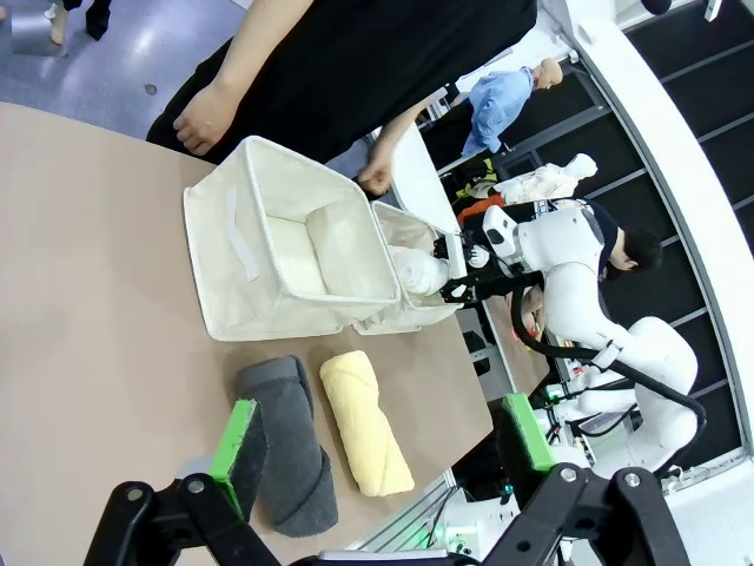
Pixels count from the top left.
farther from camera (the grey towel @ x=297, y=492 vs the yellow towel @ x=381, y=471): The yellow towel
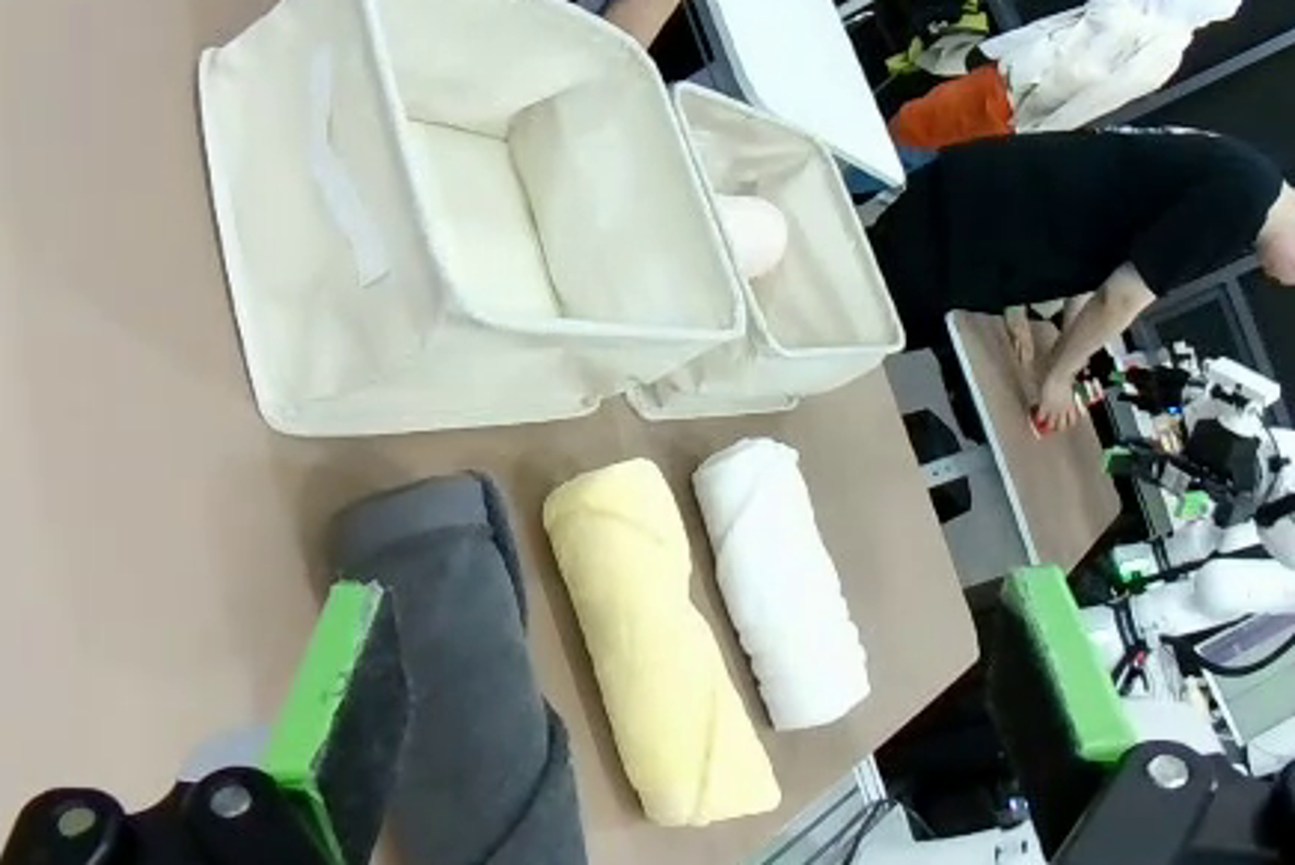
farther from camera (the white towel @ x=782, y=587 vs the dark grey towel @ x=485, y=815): The white towel
